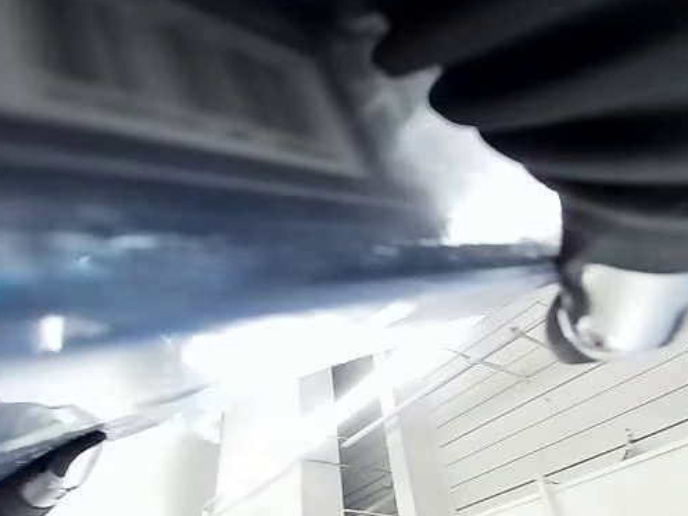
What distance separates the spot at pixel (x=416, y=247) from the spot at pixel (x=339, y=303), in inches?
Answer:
0.8
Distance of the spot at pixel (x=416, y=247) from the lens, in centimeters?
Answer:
8.9
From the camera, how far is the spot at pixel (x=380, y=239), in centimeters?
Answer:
8.3
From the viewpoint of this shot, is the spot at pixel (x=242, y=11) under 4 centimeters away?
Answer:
No.
